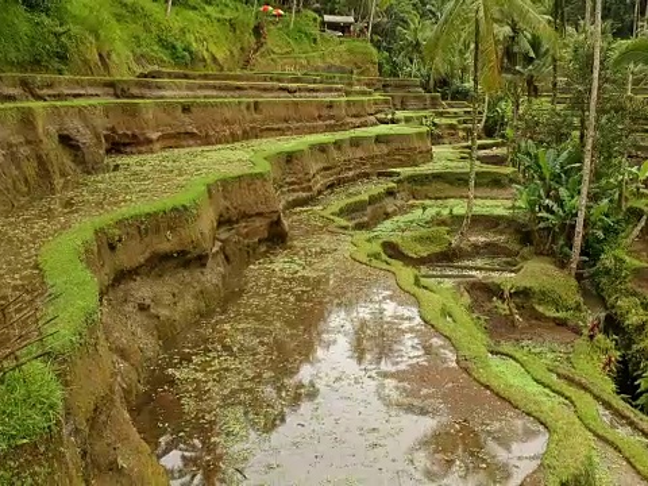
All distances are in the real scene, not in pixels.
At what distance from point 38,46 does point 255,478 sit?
16.8 m

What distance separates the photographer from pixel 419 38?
1954 inches

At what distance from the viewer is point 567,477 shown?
26.0 feet

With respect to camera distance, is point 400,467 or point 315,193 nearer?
point 400,467

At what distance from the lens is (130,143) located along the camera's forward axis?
18776 millimetres

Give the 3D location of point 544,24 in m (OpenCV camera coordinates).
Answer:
(4.84, -4.78, 15.30)

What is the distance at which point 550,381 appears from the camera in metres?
10.8

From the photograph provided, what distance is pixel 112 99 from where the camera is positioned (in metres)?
19.7

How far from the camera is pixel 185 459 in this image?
8170 millimetres

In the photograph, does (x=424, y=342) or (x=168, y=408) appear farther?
(x=424, y=342)

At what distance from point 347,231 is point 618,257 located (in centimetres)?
686

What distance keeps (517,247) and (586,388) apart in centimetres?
840

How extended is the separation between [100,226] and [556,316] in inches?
381

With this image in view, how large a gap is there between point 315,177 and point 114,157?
6698 millimetres

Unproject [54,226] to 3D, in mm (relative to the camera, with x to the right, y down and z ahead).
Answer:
(-4316, -271, 11435)

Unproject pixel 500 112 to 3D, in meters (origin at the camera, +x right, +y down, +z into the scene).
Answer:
(9.25, -6.84, 36.70)

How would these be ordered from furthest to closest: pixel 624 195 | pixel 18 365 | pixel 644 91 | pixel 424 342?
pixel 644 91 → pixel 624 195 → pixel 424 342 → pixel 18 365

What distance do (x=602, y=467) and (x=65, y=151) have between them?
12451 millimetres

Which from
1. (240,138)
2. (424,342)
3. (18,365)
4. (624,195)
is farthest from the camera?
(240,138)

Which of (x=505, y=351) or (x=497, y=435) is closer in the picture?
(x=497, y=435)

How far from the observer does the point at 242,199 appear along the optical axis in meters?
16.0

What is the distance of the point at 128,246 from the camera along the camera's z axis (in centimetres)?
1137

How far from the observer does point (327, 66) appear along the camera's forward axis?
152 feet
